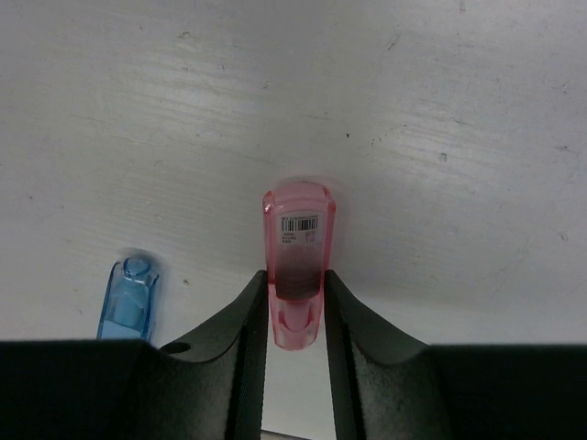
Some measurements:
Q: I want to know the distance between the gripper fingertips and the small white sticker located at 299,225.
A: 2.8cm
